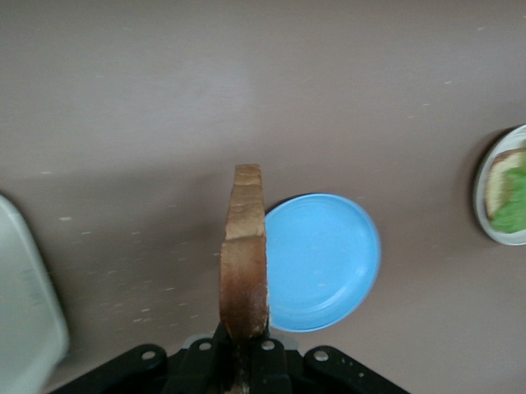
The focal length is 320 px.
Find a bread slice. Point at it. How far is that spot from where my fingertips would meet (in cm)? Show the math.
Where the fingertips would meet: pixel (245, 321), depth ≈ 16.4 cm
Bread slice: pixel (243, 305), depth ≈ 12.2 cm
Forward = object depth - fingertip depth = 12.2 - 16.4 = -4.2 cm
Right of the fingertips ≈ 0.2 cm
Down from the fingertips ≈ -2.2 cm
Straight-line distance = √(forward² + right² + down²) = √((-4.2)² + 0.2² + (-2.2)²) = 4.7 cm
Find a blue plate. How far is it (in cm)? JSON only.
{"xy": [322, 237], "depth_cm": 44.6}
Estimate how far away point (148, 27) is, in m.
0.345
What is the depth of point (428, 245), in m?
0.504
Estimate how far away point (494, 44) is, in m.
0.459
